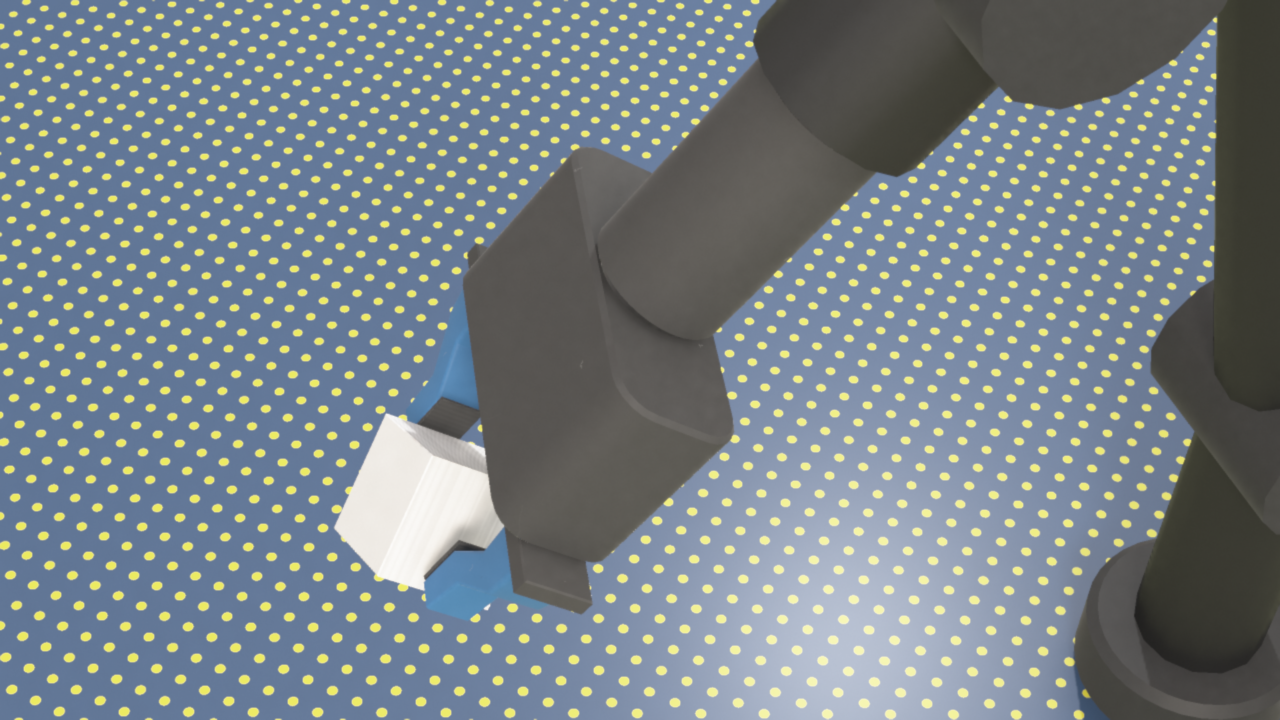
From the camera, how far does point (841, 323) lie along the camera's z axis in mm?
1032

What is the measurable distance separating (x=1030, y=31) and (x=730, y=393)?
0.540 meters

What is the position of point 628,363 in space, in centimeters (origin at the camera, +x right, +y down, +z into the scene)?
(-0.3, 0.1, 53.9)

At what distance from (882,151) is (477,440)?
0.492m

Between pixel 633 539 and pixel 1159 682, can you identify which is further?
pixel 633 539

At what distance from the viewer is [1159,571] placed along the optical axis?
2.785 ft

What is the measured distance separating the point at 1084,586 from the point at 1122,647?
65mm

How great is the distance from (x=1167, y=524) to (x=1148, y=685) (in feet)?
0.231

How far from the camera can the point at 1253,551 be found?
80.4 centimetres

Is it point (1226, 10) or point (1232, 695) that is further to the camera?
point (1232, 695)

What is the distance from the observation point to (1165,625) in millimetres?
857

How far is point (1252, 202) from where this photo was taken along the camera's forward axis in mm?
661

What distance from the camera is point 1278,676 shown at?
865 mm

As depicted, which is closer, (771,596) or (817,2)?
(817,2)

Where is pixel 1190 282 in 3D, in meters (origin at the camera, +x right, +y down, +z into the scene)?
(0.269, -0.038, 1.058)

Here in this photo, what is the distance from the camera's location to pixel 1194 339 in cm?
77.0

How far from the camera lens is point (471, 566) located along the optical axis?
0.583 m

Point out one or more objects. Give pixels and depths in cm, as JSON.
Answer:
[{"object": "cube", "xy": [417, 501], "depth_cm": 60.0}]
